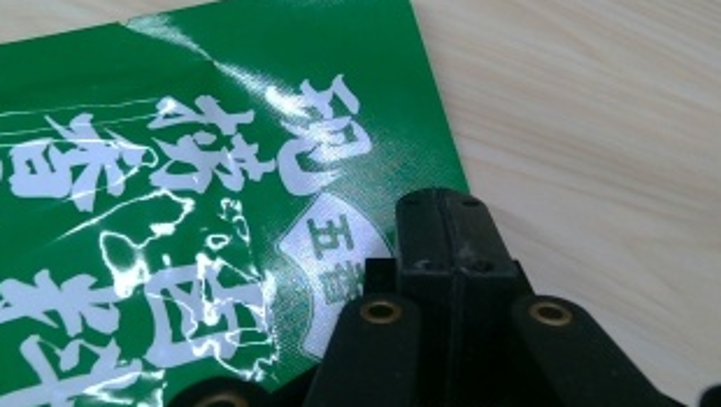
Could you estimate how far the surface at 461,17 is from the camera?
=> About 0.146 m.
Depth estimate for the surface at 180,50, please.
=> About 0.112 m.
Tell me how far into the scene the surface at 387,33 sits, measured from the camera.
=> About 0.137 m.
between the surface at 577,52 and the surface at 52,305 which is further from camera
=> The surface at 577,52.
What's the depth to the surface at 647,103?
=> About 0.139 m.
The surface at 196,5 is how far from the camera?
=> About 0.140 m.
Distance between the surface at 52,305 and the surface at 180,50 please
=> About 0.058 m.
